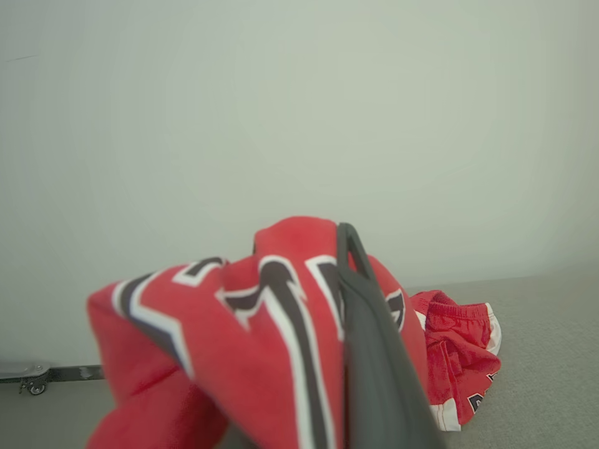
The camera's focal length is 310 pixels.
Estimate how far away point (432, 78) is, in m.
0.72
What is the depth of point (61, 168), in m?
0.75
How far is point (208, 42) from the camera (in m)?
0.67
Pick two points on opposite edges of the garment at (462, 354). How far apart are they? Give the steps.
Actual span ≈ 13.6 cm
Edges: (452, 300), (474, 415)
Apparent span = √((474 - 452)² + (415 - 300)²) = 117 px
